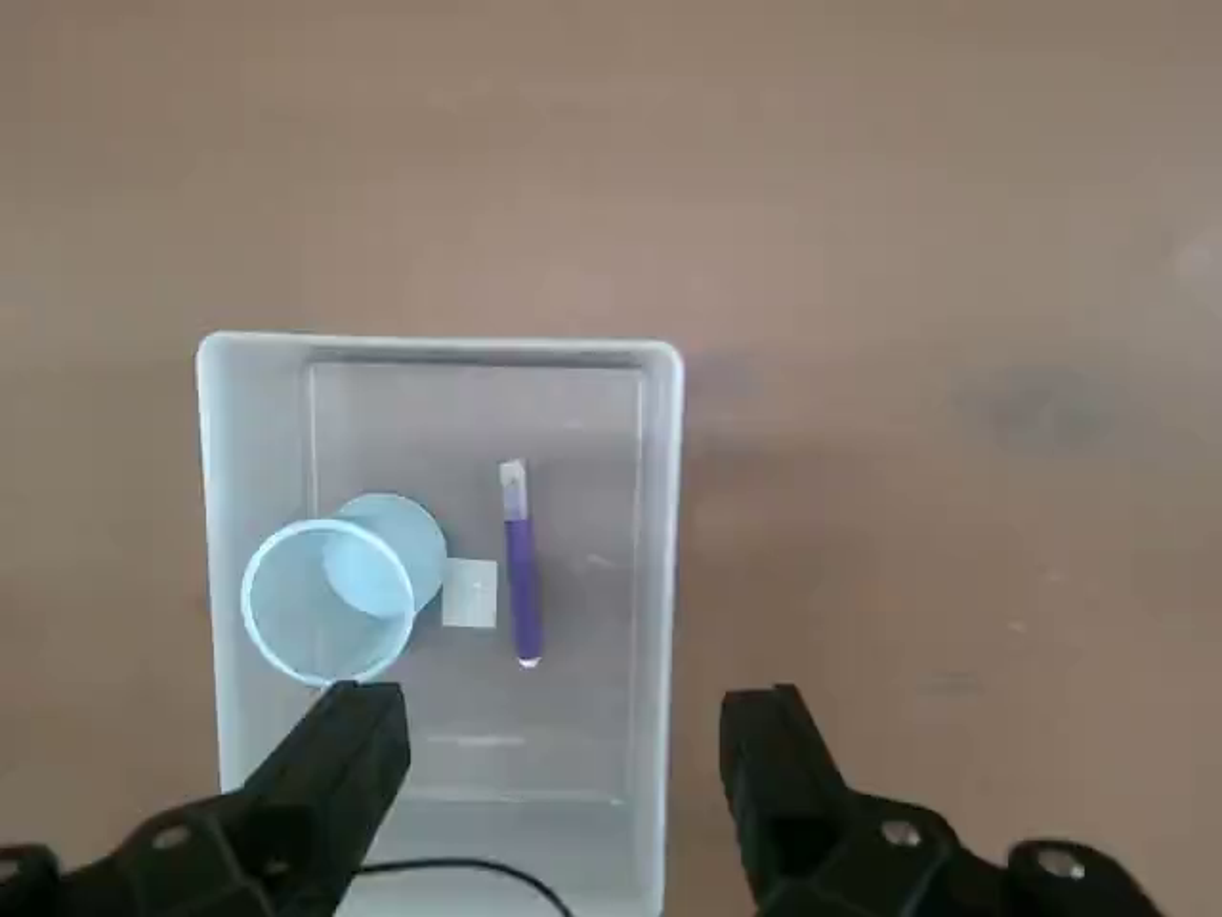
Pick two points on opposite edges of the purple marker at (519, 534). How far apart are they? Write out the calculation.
Actual size ≈ 13.8 cm
Endpoints: (513, 460), (530, 668)
Apparent size = √((530 - 513)² + (668 - 460)²) = 209 px
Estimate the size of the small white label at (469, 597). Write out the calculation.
Actual size ≈ 4.5 cm
Endpoints: (468, 627), (471, 560)
Apparent size = √((471 - 468)² + (627 - 560)²) = 67 px
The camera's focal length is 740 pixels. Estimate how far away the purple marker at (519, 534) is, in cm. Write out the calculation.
Distance from the camera = focal length × actual size / apparent size = 740 × 13.8 / 209 = 48.9 cm
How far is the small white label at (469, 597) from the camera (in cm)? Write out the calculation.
Distance from the camera = focal length × actual size / apparent size = 740 × 4.5 / 67 = 49.7 cm
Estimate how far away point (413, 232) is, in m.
0.453
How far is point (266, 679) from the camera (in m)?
0.426
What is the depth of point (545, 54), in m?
0.440
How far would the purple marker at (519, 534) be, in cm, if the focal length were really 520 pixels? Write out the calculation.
Distance from the camera = focal length × actual size / apparent size = 520 × 13.8 / 209 = 34.3 cm
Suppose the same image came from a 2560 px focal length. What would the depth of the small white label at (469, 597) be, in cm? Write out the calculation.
Distance from the camera = focal length × actual size / apparent size = 2560 × 4.5 / 67 = 171.9 cm
